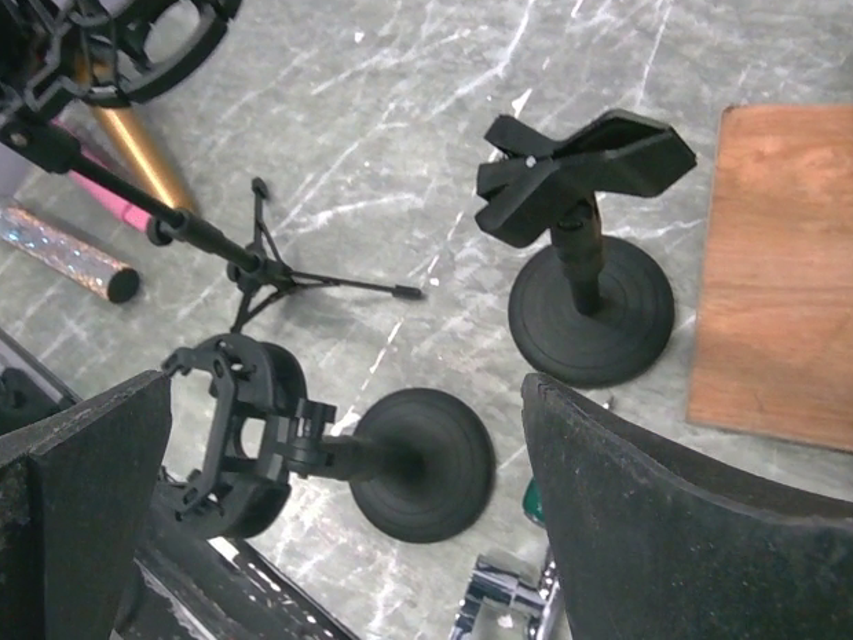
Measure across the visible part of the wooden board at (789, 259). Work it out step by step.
Actual span ≈ 21.8 cm
Opposite edges: (789, 106), (789, 438)
Span in the image = 438 - 106 = 332 px
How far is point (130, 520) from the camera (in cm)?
12.4
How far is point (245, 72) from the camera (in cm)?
60.4
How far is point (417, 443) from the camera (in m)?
0.428
